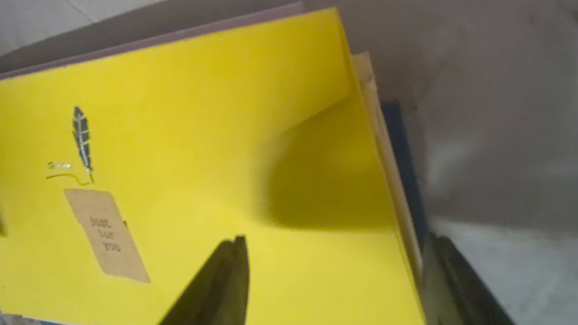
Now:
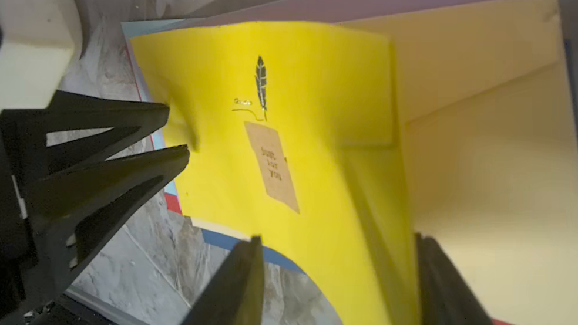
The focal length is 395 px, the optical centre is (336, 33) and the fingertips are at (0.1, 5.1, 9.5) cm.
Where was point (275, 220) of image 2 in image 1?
[119, 298]
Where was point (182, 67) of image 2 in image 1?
out of view
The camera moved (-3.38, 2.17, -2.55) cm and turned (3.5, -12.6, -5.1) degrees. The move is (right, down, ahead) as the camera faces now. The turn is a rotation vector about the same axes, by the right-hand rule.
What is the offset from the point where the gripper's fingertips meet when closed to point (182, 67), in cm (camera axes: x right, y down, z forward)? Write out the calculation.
Match in image 1: out of view, so can't triangulate
Depth ≈ 20.5 cm
Right of the camera = (x − centre x) × depth ÷ focal length = (182 − 336) × 20.5 ÷ 395 = -8.0 cm
Down from the camera = (y − centre y) × depth ÷ focal length = (67 − 33) × 20.5 ÷ 395 = 1.8 cm
Offset = (right, down, depth) − fingertips = (-8.0, 1.8, 20.5) − (0.1, 5.1, 9.5) = (-8.1, -3.3, 11.0) cm
Between the fingers? no
